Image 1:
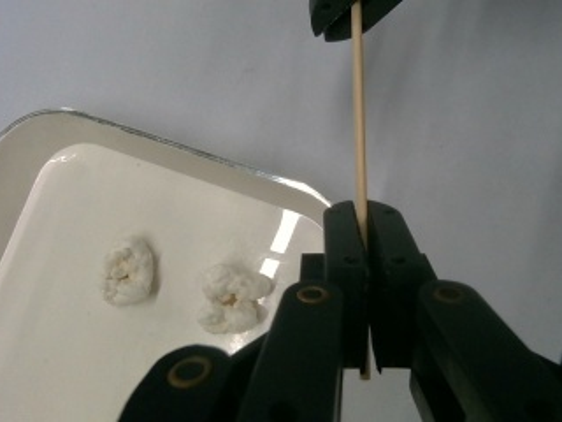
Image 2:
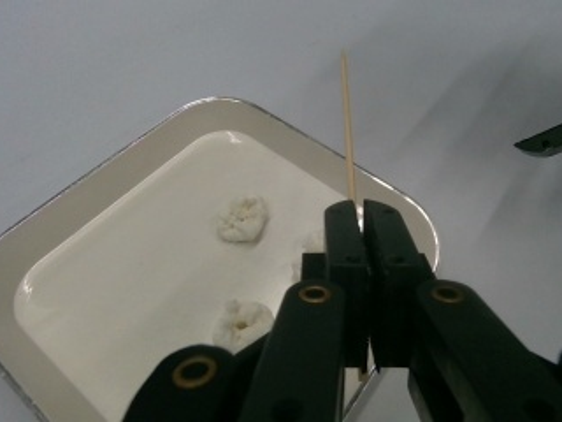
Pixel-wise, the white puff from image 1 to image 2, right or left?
Right
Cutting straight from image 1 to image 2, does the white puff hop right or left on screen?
Right
